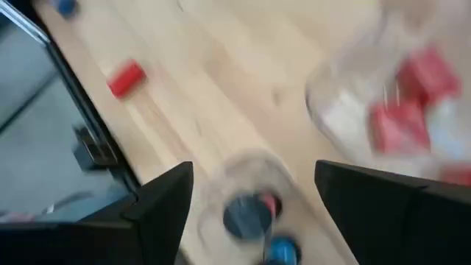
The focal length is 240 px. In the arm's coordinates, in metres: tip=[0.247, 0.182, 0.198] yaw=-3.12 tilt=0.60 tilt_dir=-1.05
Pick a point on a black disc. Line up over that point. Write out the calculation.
Black disc: at (247, 216)
Going straight down, the gripper lands at: (293, 170)
Gap right in the image ≈ -0.034 m
Gap up in the image ≈ -0.040 m
Image right, in the arm's axes = (cos(yaw), sin(yaw)) = (cos(-3.12), sin(-3.12)) = (-1.000, -0.022)
Image up, in the arm's axes = (-sin(yaw), cos(yaw)) = (0.022, -1.000)
Move = gap right * image right + gap up * image up = -0.034 * (-1.000, -0.022) + (-0.040) * (0.022, -1.000) = (0.033, 0.041) m
Target = tip + move = (0.247, 0.182) + (0.033, 0.041) = (0.280, 0.223) m
Distance to move = sqrt(0.033^2 + 0.041^2) = 0.053 m
Lined up to begin with (within 0.02 m)? 0.053 >= 0.02, so no
